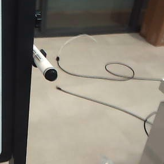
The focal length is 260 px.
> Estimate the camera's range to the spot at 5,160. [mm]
I'd estimate 401 millimeters.
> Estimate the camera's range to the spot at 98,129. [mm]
I'd estimate 1472 millimeters.
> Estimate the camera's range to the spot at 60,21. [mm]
I'd estimate 2458 millimeters.
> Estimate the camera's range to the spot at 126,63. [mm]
I'd estimate 2275 millimeters.
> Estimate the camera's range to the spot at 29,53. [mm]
I'd estimate 306 millimeters.
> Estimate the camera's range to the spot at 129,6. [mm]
I'd estimate 2741 millimeters.
